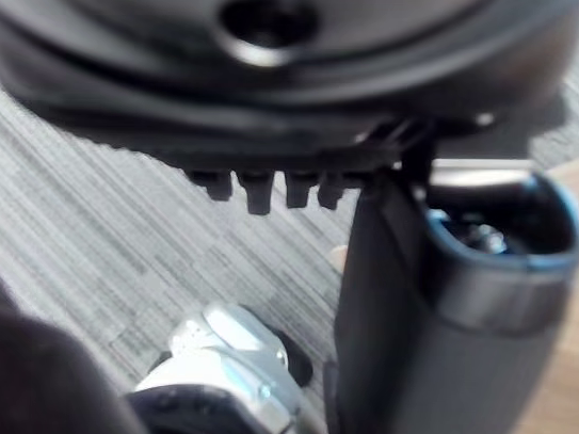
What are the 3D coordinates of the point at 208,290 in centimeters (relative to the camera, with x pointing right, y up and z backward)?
(-15.7, -14.5, -61.5)

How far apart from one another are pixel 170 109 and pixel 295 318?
2.067 feet

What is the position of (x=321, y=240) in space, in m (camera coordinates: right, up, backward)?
(0.069, -0.053, -0.679)

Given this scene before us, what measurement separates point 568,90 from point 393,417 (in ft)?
4.010

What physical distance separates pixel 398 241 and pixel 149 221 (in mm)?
642

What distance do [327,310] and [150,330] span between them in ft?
1.121

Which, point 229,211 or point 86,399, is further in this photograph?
point 229,211

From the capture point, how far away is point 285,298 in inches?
25.17

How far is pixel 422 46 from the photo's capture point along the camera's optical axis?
0.046m

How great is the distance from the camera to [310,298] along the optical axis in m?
0.649

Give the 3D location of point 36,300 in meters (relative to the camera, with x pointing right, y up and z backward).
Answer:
(-0.449, -0.148, -0.559)

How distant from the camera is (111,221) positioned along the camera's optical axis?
60.8 cm

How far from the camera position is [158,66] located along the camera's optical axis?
0.046 m

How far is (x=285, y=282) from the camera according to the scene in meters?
0.646

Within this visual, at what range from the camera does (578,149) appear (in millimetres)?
875

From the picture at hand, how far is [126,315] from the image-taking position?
0.581 metres

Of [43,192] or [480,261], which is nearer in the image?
[480,261]

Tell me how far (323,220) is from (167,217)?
0.322m

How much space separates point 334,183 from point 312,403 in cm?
63.8

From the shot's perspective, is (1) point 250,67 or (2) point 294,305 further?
(2) point 294,305

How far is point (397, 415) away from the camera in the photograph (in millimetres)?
51
